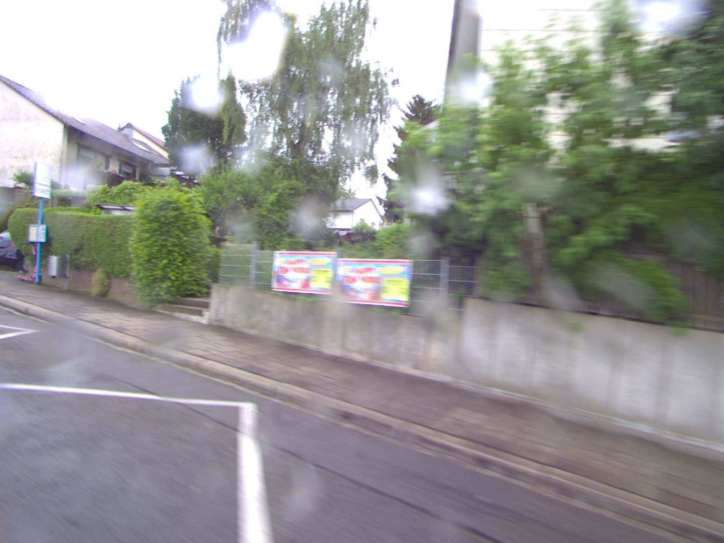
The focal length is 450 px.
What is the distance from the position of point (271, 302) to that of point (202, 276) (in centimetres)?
356

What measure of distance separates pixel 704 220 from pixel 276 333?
6.56 meters

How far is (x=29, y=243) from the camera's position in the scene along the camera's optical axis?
1392 centimetres

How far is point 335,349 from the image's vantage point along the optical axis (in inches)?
292

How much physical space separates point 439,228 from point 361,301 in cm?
175

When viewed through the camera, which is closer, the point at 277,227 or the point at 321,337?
the point at 321,337

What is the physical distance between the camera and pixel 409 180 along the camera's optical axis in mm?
6289

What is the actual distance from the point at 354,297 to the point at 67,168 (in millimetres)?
24075

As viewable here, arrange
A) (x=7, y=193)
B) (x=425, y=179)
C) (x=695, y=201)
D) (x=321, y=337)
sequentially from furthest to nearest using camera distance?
(x=7, y=193)
(x=321, y=337)
(x=425, y=179)
(x=695, y=201)

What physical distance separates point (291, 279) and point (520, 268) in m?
4.18

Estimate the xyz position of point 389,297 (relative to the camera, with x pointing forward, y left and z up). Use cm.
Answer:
(702, -44, -39)

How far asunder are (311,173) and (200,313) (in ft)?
36.9

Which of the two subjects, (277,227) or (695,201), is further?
(277,227)

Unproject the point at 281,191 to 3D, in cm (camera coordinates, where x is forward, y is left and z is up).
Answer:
(1607, 281, 273)

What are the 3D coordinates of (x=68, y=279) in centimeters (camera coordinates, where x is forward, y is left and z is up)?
(1249, 787, -21)

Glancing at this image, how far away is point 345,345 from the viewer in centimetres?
733

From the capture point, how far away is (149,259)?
33.8 feet

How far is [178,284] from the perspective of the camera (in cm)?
1055

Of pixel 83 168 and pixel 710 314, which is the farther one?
pixel 83 168

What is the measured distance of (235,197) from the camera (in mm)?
15257

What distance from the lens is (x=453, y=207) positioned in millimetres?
6665

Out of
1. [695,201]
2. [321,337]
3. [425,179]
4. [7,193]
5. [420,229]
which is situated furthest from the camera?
[7,193]

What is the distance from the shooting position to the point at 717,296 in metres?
4.82
